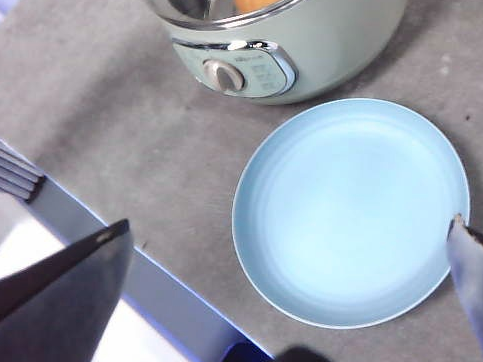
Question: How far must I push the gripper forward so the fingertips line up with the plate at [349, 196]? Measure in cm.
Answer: 23.8cm

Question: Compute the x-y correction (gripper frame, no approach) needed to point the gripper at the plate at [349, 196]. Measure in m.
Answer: 0.051m right / 0.114m down

